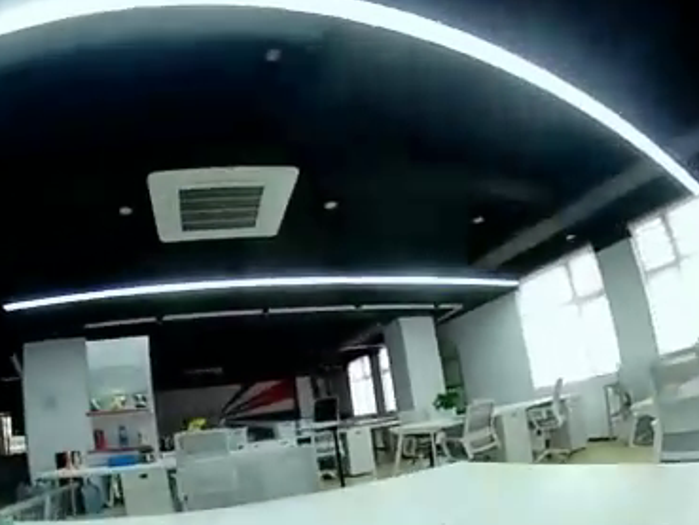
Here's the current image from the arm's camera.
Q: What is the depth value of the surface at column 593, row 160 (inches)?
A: It's about 121.0 in away.
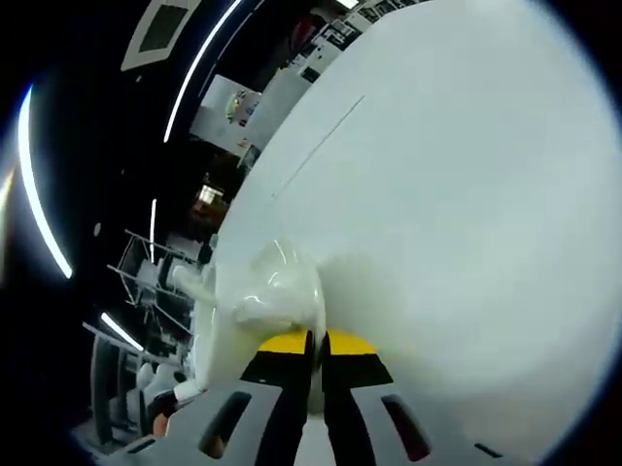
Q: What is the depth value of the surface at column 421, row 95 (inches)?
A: It's about 6.5 in away.
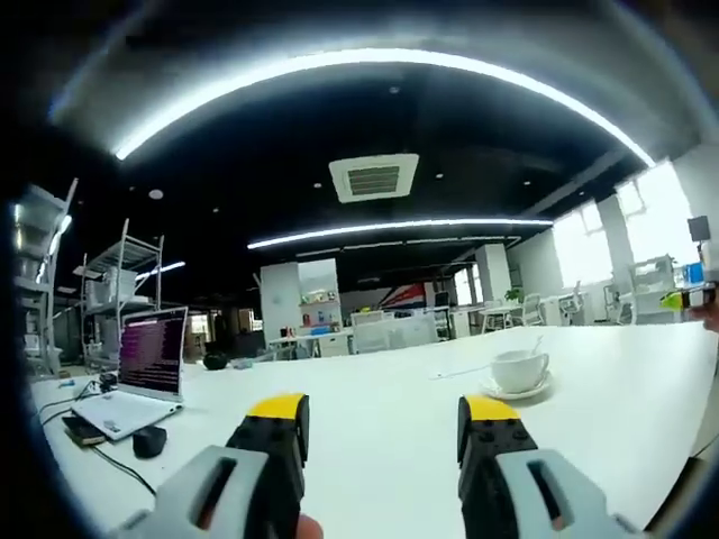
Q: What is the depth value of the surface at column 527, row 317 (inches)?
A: It's about 135.2 in away.
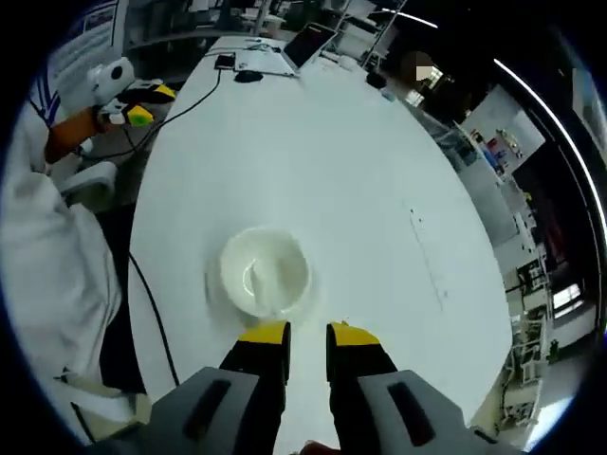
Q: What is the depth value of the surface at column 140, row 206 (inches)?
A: It's about 9.5 in away.
